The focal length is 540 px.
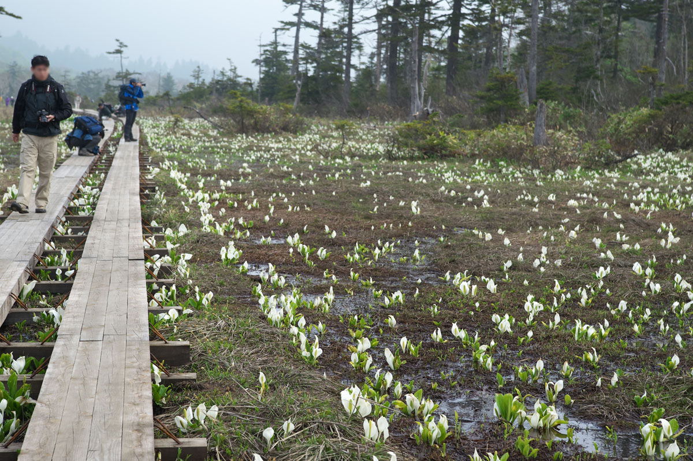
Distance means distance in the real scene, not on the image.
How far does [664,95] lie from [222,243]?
54.8 feet

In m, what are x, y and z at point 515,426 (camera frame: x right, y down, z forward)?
(0.97, 1.12, 3.13)

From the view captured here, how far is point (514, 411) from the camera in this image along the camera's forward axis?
3.11 metres

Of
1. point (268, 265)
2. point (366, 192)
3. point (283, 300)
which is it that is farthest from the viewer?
point (366, 192)

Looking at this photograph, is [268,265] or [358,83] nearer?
[268,265]

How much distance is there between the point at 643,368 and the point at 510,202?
22.6 ft

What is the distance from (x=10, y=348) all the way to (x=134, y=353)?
3.28ft

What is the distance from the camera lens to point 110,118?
3111cm

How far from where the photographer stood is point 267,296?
5.25 metres

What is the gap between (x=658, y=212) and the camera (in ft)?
31.0

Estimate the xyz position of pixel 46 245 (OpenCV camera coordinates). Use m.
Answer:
(-3.27, 0.17, 5.93)

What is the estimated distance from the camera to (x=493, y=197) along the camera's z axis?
1095 centimetres

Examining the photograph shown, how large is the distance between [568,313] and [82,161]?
11.1 meters

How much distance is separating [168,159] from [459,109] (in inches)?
667

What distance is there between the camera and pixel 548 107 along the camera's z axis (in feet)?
82.3

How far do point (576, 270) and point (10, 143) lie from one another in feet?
61.1

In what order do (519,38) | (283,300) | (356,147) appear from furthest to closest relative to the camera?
(519,38)
(356,147)
(283,300)

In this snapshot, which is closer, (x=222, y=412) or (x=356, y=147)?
(x=222, y=412)

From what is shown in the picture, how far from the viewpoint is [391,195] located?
11.0 meters

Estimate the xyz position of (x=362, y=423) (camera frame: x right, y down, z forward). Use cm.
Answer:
(9, 108, 306)

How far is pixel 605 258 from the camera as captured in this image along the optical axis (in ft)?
21.8

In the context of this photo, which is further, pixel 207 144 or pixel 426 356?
pixel 207 144

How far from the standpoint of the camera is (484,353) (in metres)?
4.02
